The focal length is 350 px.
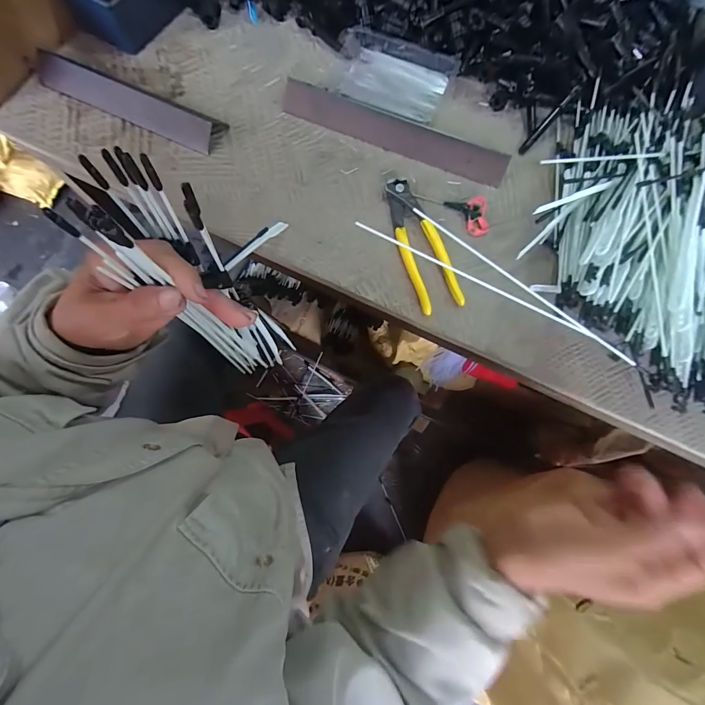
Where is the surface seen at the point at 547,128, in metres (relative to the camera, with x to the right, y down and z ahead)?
(0.245, -0.283, 0.440)

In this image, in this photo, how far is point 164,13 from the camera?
1.610 feet

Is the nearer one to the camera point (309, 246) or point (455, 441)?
point (309, 246)

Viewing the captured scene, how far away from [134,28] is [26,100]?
177 millimetres

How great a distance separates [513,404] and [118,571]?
1.106m

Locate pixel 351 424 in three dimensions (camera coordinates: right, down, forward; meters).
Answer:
(-0.001, 0.124, 0.596)

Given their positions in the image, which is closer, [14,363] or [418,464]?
[14,363]

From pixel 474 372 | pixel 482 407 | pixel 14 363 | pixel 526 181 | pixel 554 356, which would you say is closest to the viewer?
pixel 14 363

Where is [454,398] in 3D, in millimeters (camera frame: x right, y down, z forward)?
(349, 157, 1189)

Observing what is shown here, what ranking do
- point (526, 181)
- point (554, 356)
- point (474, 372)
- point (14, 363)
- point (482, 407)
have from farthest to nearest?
1. point (482, 407)
2. point (474, 372)
3. point (526, 181)
4. point (554, 356)
5. point (14, 363)

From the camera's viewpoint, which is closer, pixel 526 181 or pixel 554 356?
pixel 554 356

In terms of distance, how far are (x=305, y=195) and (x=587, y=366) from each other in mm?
372

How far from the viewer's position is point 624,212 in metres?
0.336

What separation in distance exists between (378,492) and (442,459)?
0.812ft

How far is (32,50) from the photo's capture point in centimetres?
44.5

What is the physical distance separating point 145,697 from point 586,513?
281 mm

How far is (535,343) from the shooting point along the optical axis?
1.242 feet

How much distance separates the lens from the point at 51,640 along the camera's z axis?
0.135 meters

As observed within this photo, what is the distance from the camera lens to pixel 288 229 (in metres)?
0.399

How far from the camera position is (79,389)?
276mm

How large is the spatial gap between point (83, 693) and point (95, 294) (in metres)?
0.194

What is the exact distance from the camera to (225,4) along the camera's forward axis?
50.0 cm

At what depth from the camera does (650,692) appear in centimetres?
39.6
